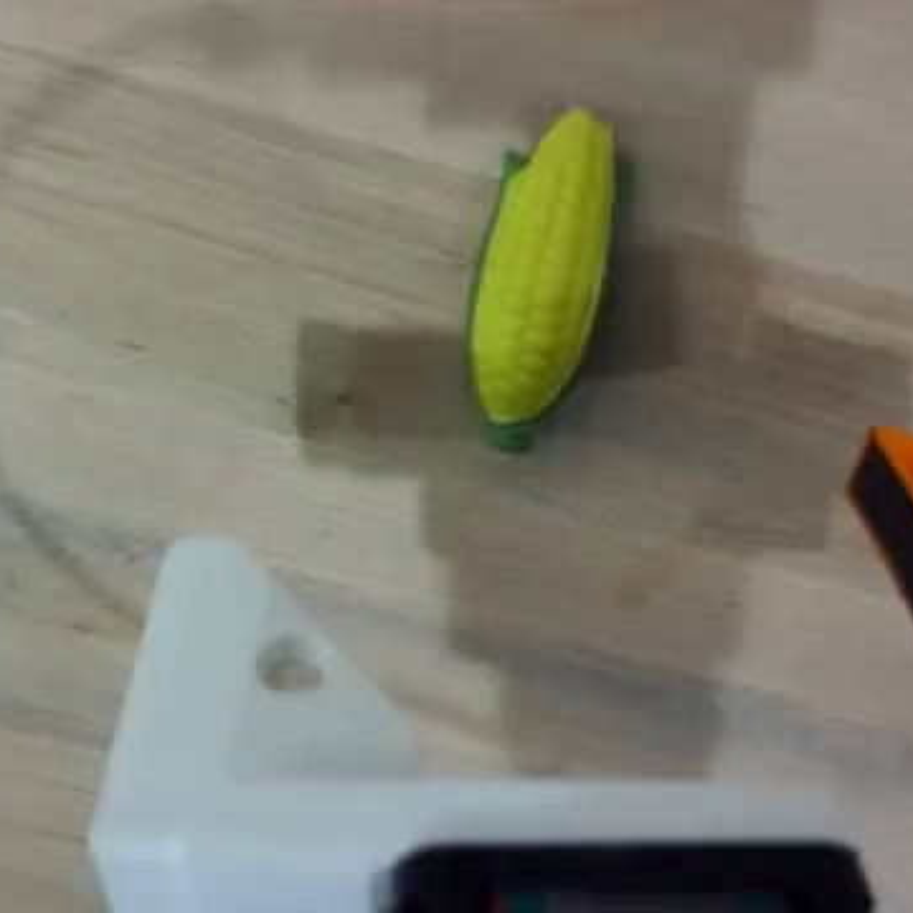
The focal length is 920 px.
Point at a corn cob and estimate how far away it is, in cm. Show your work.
Location: (543, 265)
Edge pixels: (500, 450), (581, 107)
Span in pixels = sqrt((581 - 500)^2 + (450 - 107)^2) = 352 px
True span ≈ 9.5 cm
Depth = focal length * true span / span in pixels = 920 * 9.5 / 352 = 24.8 cm
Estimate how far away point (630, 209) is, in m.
0.269
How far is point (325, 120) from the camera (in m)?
0.269
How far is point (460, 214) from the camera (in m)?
0.272
